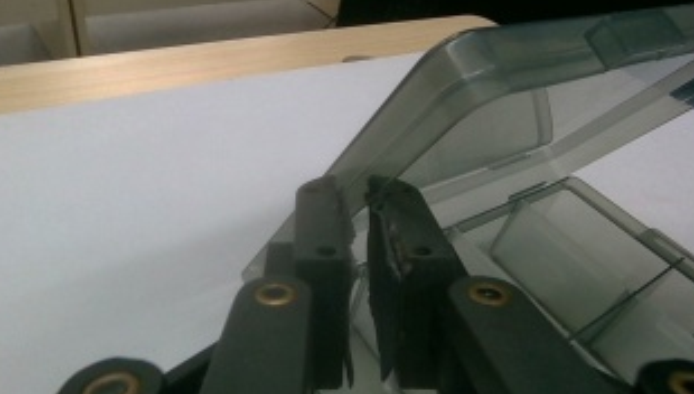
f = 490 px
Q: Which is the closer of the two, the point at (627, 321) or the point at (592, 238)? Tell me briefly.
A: Closer: the point at (627, 321)
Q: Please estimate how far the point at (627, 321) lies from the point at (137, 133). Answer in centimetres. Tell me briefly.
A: Estimated: 27.7cm.
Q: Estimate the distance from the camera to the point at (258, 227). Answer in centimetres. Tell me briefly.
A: The depth is 25.4cm.
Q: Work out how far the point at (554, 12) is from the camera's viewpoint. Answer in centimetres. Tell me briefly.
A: Around 103.2cm.
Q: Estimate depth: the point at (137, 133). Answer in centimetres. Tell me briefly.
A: Maybe 29.0cm.
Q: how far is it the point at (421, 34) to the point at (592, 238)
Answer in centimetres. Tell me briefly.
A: They're about 34.4cm apart.
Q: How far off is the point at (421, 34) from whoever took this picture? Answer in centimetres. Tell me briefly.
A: 54.7cm.
